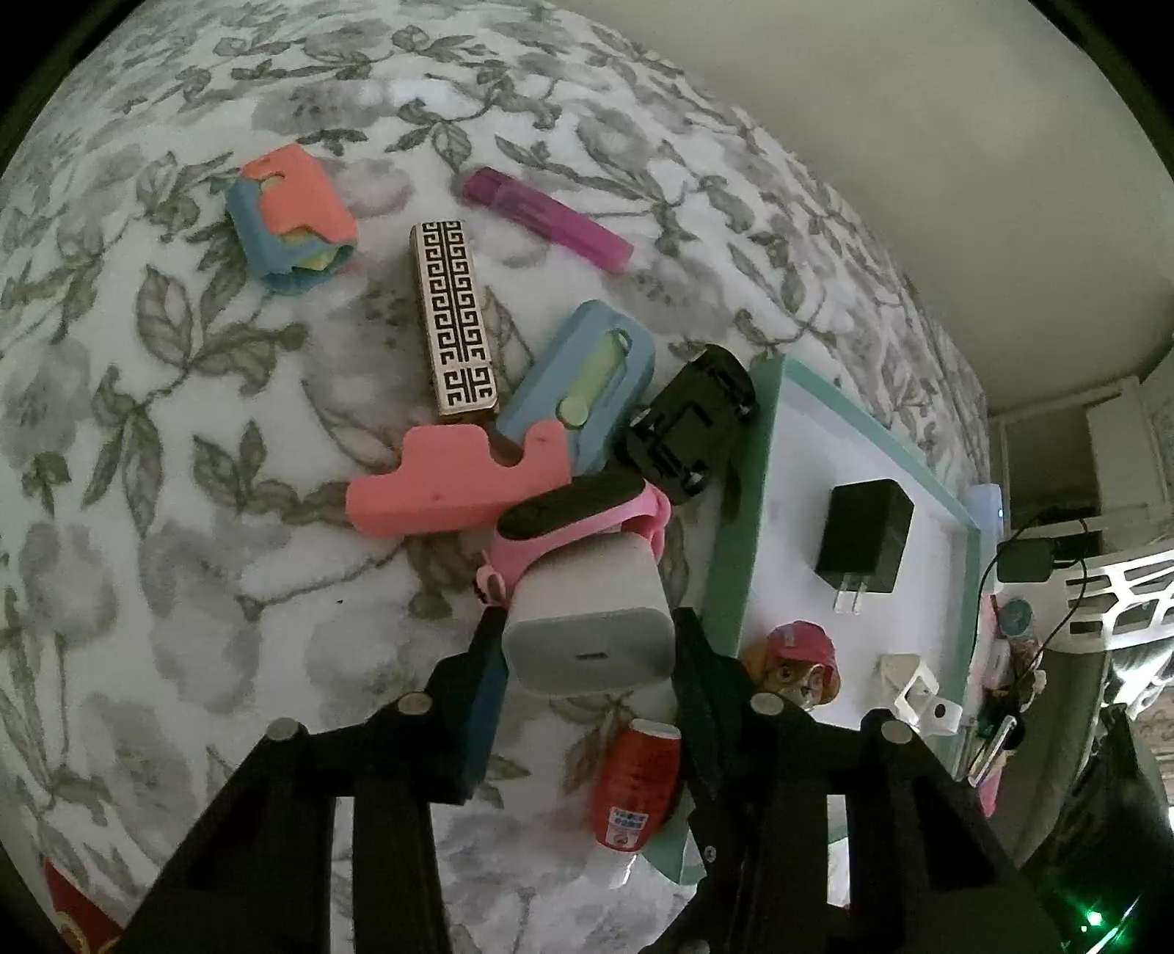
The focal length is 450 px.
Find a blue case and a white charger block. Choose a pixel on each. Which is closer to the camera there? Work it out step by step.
Blue case: pixel (580, 339), depth ≈ 15.5 cm
White charger block: pixel (588, 624), depth ≈ 10.3 cm
Comparison: 10.3 < 15.5
Closer to the camera: white charger block
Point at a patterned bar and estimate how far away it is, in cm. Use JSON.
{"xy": [454, 329], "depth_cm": 13.6}
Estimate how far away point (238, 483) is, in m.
0.114
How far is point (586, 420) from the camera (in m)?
0.149
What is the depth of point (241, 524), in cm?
11.3
